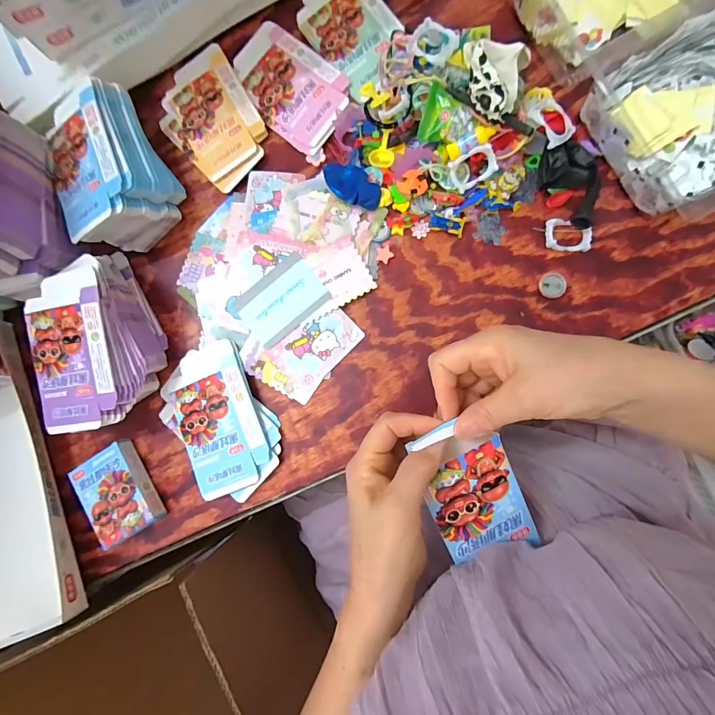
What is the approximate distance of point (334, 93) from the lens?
0.39 metres

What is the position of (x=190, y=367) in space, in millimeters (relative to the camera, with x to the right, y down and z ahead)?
(-178, 10, 385)

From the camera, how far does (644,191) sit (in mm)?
321

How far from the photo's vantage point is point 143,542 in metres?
0.39

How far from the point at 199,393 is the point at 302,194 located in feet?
0.78

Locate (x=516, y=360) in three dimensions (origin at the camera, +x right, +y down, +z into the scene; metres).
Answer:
(0.099, 0.002, 0.224)

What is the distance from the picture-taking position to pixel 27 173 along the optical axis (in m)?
0.36

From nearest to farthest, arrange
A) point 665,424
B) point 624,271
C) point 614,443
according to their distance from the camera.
point 665,424, point 624,271, point 614,443

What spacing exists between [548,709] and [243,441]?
11.73 inches

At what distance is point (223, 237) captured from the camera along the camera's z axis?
15.41 inches

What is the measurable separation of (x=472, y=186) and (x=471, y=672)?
14.81 inches

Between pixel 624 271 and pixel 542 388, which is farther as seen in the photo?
pixel 624 271

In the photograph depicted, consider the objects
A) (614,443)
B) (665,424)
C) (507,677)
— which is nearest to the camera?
(507,677)

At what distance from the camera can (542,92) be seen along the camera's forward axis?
0.35 m

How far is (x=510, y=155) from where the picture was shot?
13.61 inches

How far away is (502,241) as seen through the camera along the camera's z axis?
36.0 centimetres

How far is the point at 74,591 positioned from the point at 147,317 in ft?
0.96

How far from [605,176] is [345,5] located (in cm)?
33.3

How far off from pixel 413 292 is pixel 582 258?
0.16 metres

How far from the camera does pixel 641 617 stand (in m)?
0.17

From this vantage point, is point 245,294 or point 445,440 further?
point 245,294

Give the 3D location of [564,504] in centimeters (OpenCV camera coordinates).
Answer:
(17.1, 12.1, 29.8)

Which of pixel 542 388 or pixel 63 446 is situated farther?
pixel 63 446
